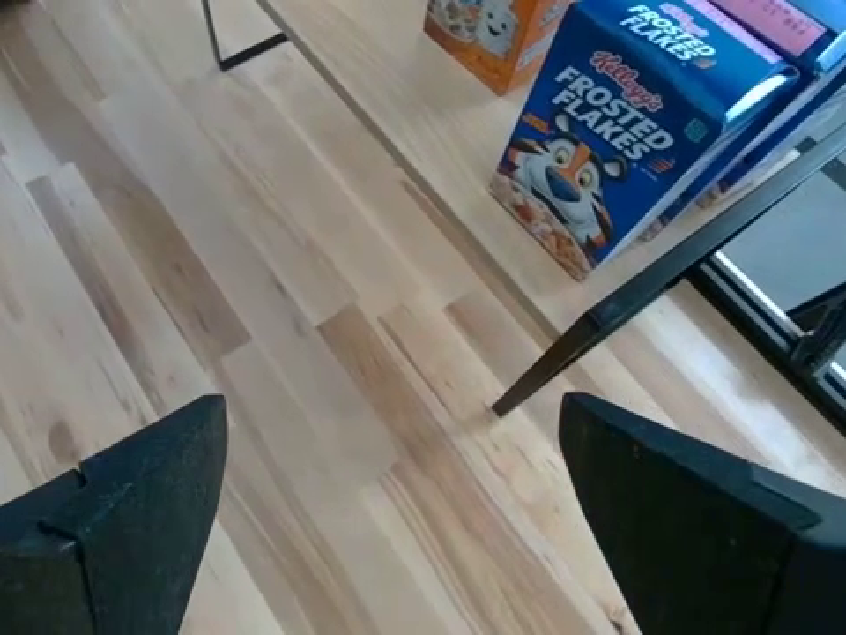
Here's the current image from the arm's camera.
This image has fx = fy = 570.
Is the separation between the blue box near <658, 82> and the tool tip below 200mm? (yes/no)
yes
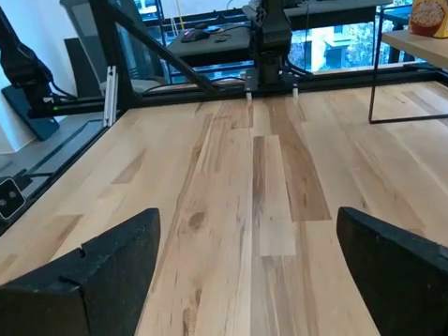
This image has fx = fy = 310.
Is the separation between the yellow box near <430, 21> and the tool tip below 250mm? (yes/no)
no
